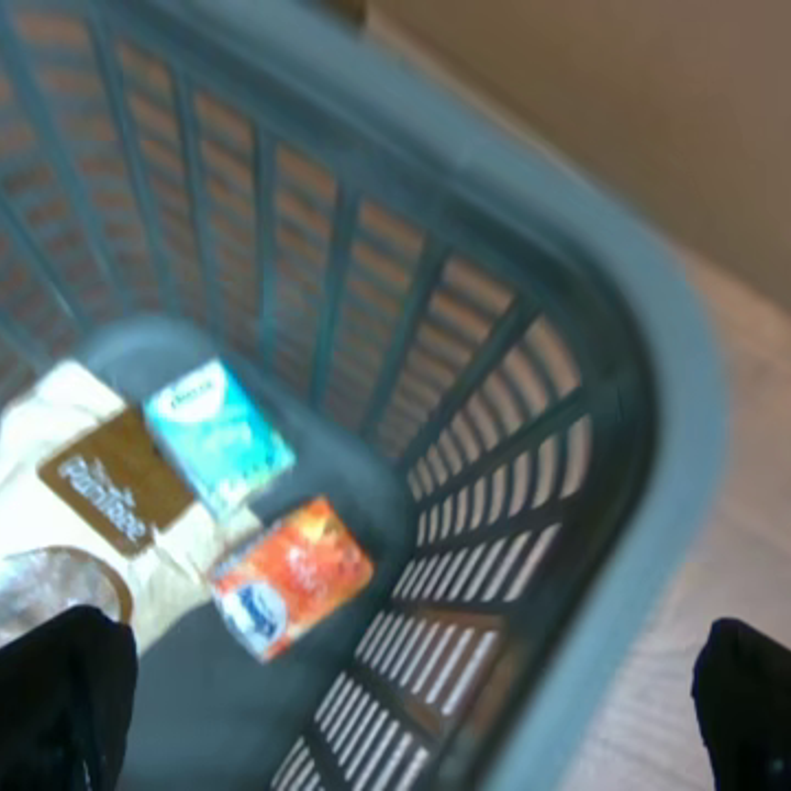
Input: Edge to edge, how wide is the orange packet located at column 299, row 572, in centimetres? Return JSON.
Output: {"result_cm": 5.2}
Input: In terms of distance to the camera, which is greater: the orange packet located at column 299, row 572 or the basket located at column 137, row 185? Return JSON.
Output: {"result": "orange packet"}
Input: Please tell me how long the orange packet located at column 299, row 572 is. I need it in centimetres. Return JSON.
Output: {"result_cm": 7.7}
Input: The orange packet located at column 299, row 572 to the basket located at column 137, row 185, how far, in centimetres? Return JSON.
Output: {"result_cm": 20.4}
